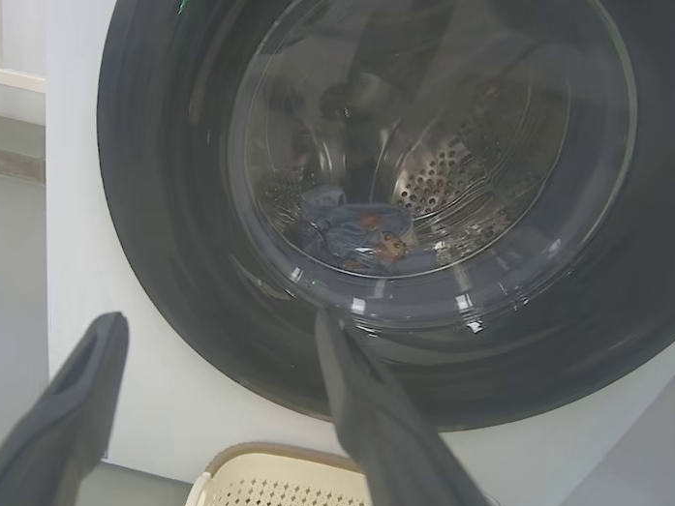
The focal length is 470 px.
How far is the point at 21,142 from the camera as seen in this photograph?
113.6 centimetres

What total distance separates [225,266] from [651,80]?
1.071 ft

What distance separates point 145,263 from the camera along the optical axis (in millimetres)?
374

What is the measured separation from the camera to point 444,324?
17.94 inches

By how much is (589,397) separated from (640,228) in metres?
0.185

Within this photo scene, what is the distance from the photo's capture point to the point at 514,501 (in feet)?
1.835

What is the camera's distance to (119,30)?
30.0 centimetres

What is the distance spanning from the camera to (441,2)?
0.345 meters

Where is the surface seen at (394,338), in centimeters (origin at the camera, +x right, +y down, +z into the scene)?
(5.2, 8.0, 45.0)

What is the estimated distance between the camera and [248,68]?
35.6cm

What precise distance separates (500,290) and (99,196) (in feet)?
1.192

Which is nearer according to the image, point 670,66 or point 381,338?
point 670,66

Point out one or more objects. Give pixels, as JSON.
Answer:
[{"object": "washing machine door", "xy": [459, 161]}]

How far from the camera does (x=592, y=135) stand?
0.391 metres

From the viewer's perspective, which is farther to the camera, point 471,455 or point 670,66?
point 471,455

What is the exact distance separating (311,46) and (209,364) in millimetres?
307

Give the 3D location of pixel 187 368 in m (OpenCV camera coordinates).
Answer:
(-0.152, 0.121, 0.464)
